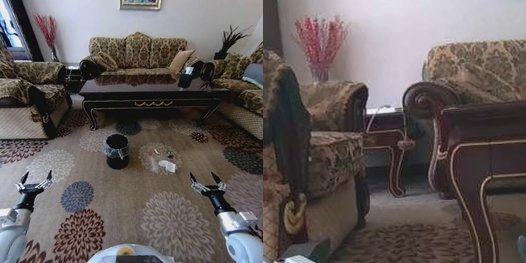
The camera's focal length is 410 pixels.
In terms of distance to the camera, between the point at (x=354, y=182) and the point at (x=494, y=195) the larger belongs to the point at (x=494, y=195).
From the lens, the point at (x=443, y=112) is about 1.02 m away.
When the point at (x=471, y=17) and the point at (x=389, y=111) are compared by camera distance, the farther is the point at (x=471, y=17).
